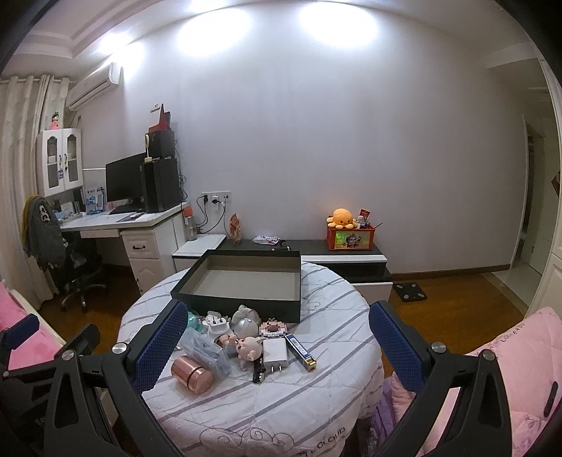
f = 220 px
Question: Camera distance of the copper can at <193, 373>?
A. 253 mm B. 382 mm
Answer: A

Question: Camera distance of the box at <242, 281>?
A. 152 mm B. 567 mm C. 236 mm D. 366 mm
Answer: B

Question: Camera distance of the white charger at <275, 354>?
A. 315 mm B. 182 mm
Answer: A

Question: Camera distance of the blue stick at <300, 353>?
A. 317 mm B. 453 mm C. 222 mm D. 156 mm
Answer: A

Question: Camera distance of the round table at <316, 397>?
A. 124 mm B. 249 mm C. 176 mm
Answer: B

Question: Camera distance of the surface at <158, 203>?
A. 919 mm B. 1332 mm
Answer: B

